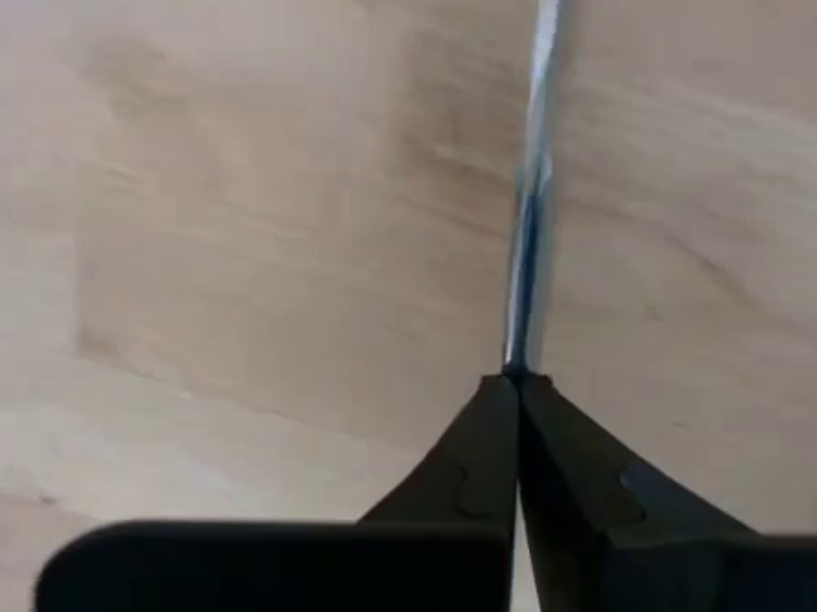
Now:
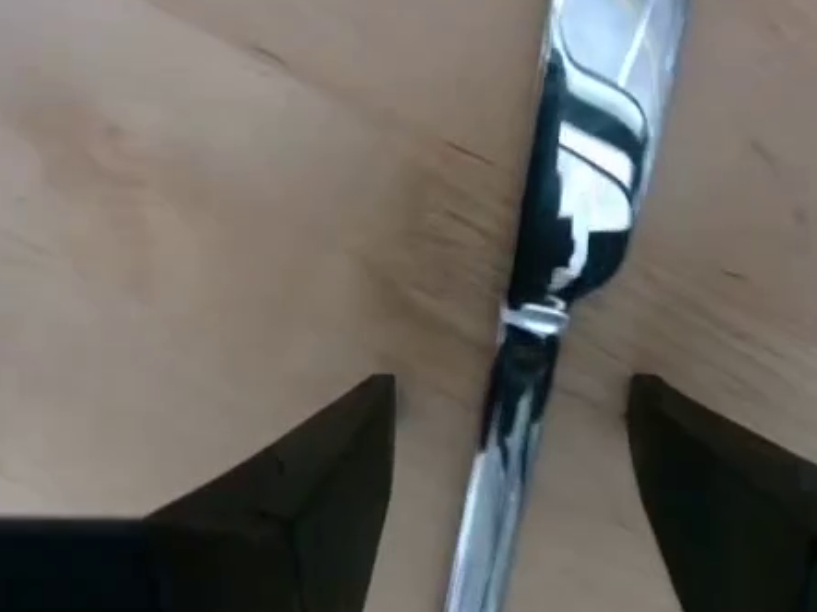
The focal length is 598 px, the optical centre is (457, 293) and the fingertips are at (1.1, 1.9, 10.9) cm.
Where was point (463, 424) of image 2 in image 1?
[498, 250]
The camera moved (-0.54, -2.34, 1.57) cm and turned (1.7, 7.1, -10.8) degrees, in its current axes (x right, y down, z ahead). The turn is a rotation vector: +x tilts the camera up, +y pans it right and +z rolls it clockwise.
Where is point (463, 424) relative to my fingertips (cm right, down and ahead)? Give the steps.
Match in image 1: (498, 250)
Lens distortion: small
With the camera's turn undone = (498, 250) rotated by (-1.7, -7.1, 10.8) degrees = (430, 269)
Disparity in y = 269 − 424 = -155 px
Pixels from centre = 269 − 293 = -24 px
Depth = (focal length × move down − pixels from centre × move ahead) ÷ disparity = (598 × (-2.34) − (-24) × 1.57) ÷ (-155) = (-1399.32 − (-37.68)) ÷ (-155) = -1361.64 ÷ (-155) = 8.8 cm
Right of the camera = (x − centre x) × depth ÷ focal length = (463 − 457) × 8.8 ÷ 598 = 0.1 cm
Down from the camera = (y − centre y) × depth ÷ focal length = (424 − 293) × 8.8 ÷ 598 = 1.9 cm
From the fingertips = (right, down, depth) − fingertips = (0.1, 1.9, 8.8) − (1.1, 1.9, 10.9) = (-1.0, 0.0, -2.1) cm
Is that point where the fingertips would close? yes
